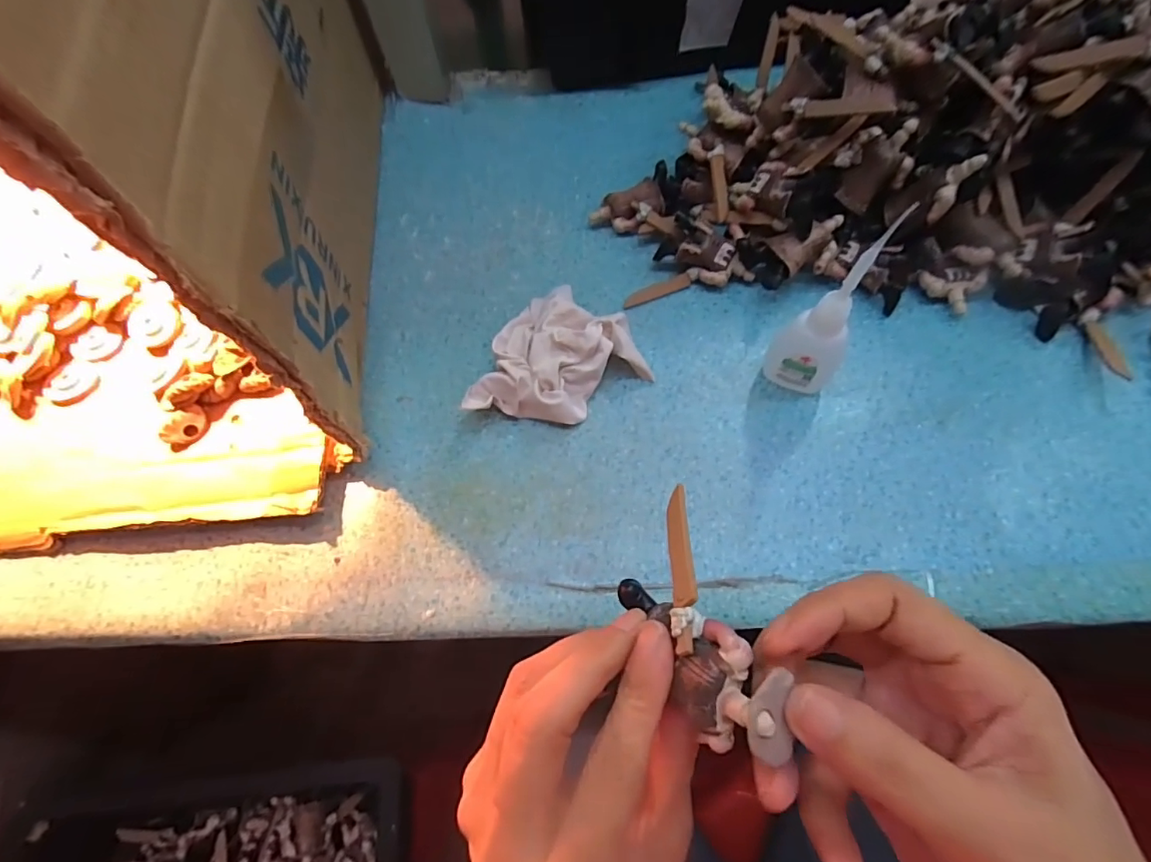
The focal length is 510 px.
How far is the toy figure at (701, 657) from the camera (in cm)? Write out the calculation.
Edges: (678, 485), (782, 765)
True span ~ 9.5 cm
Span in pixels = sqrt((782 - 678)**2 + (765 - 485)**2) = 299 px
Distance from the camera = focal length * true span / span in pixels = 510 * 9.5 / 299 = 16.2 cm
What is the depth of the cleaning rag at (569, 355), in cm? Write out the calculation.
Edges: (462, 409), (624, 313)
True span ~ 10.5 cm
Span in pixels = sqrt((624 - 462)**2 + (409 - 313)**2) = 188 px
Distance from the camera = focal length * true span / span in pixels = 510 * 10.5 / 188 = 28.5 cm
